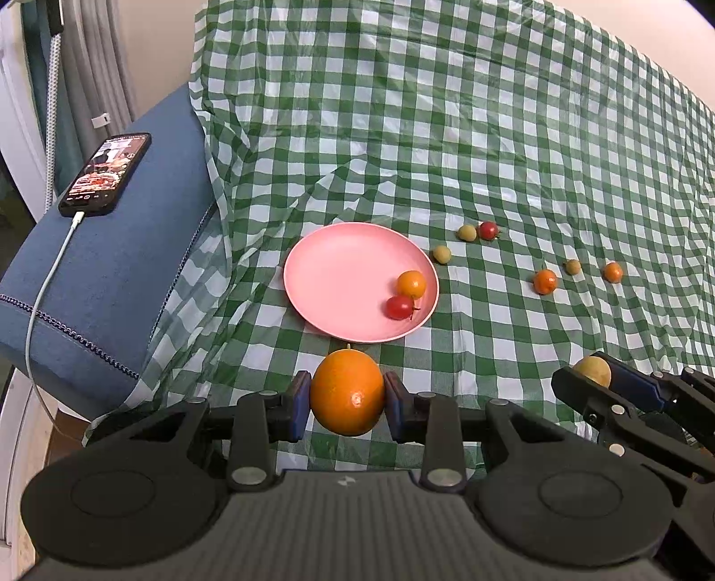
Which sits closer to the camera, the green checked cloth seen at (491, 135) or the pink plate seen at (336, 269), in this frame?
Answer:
the pink plate
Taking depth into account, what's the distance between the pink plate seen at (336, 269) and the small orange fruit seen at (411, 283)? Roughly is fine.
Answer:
4 inches
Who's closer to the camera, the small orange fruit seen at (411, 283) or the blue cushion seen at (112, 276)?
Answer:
the blue cushion
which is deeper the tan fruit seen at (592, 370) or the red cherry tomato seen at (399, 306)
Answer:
the red cherry tomato
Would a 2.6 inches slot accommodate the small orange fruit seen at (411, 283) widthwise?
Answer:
yes
